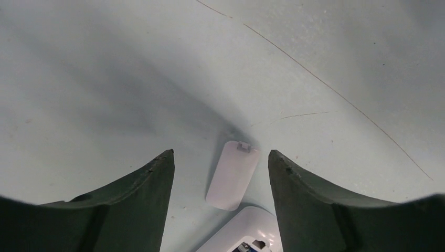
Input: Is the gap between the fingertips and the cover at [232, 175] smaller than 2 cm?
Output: no
